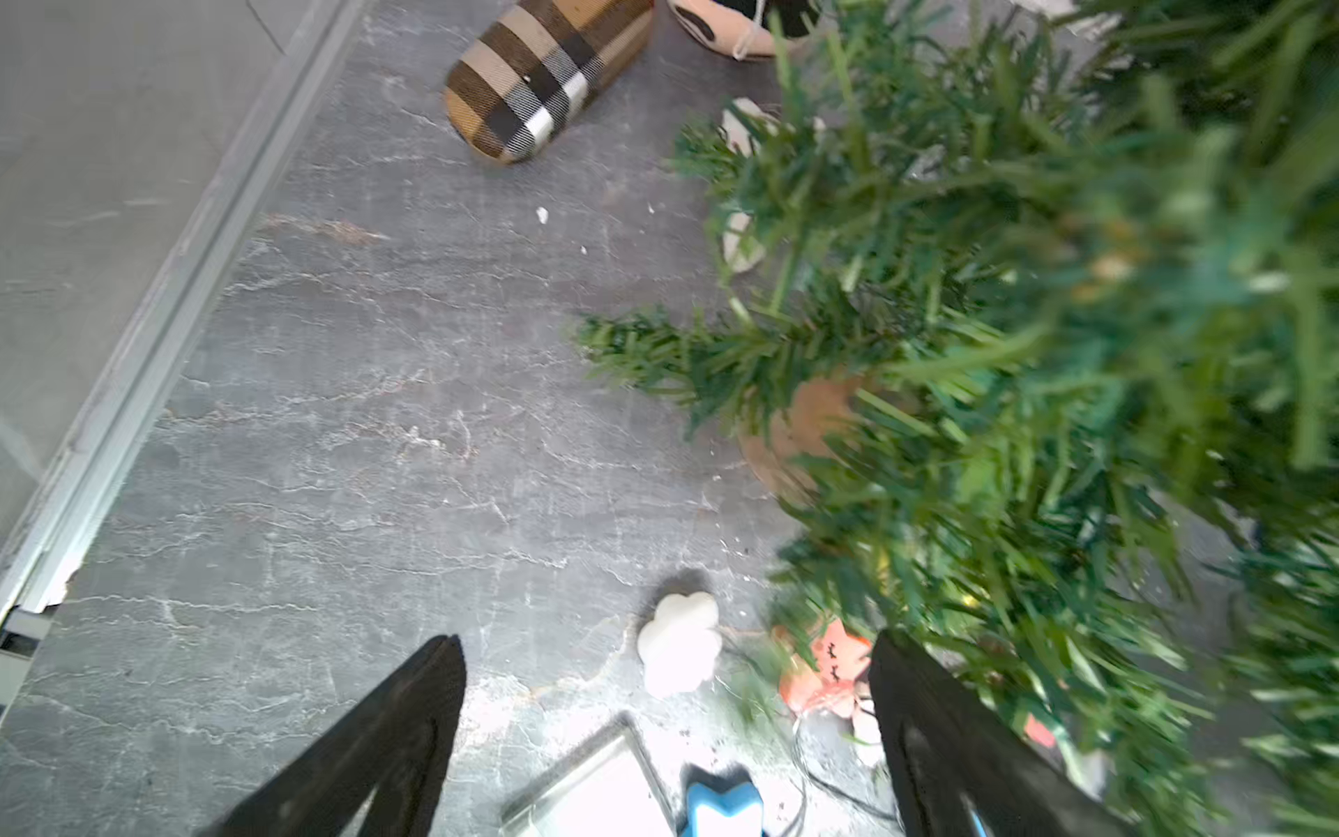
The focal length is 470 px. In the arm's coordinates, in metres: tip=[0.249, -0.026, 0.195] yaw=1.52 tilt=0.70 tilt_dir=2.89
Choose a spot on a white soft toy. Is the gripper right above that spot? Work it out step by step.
White soft toy: at (681, 637)
Where the gripper would land: (616, 565)
Offset right in the image ≈ 0.037 m
Offset up in the image ≈ -0.036 m
Image right, in the arm's axes = (cos(yaw), sin(yaw)) = (cos(1.52), sin(1.52)) = (0.051, 0.999)
Image up, in the arm's axes = (-sin(yaw), cos(yaw)) = (-0.999, 0.051)
Move = offset right × image right + offset up × image up = 0.037 × (0.051, 0.999) + (-0.036) × (-0.999, 0.051) = (0.038, 0.035) m
Goal = tip + move = (0.249, -0.026) + (0.038, 0.035) = (0.287, 0.009) m
Distance to move = √(0.038² + 0.035²) = 0.052 m
Lined up (within 0.02 m)? 0.052 ≥ 0.02, so no
